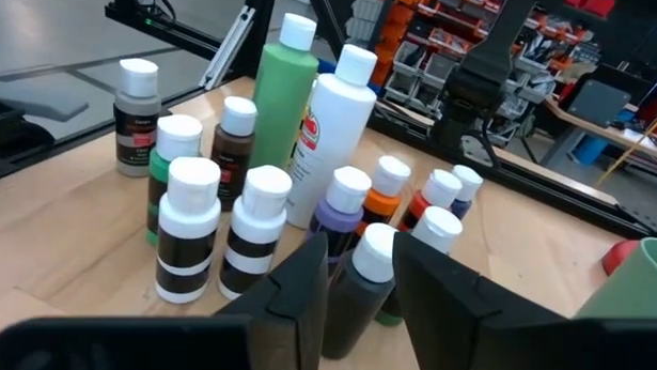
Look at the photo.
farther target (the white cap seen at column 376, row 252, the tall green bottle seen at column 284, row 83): The tall green bottle.
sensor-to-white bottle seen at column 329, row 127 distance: 10.7 inches.
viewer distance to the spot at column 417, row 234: 9.3 inches.
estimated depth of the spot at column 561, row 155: 88.9 inches.
